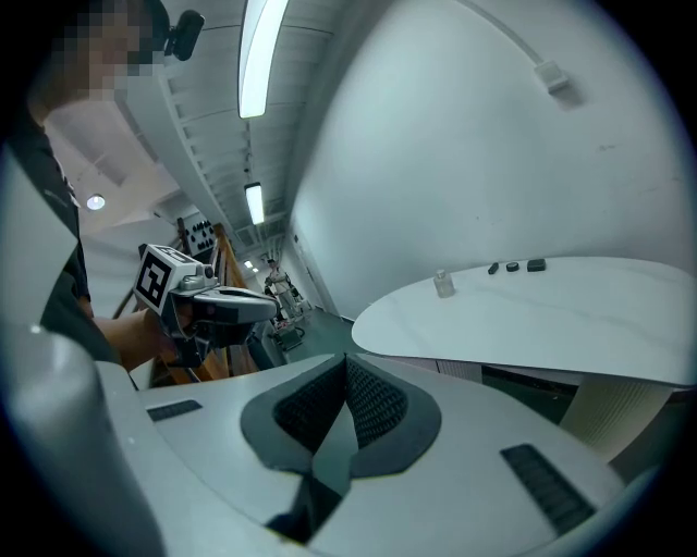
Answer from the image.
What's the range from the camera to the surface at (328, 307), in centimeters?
336.9 cm.

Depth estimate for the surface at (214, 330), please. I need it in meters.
0.193 m.

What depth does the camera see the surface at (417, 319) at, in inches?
20.8 in.

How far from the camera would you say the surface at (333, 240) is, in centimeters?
187.4 cm.

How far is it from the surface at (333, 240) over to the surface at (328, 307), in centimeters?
184.3 cm.

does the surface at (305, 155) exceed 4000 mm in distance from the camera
No.

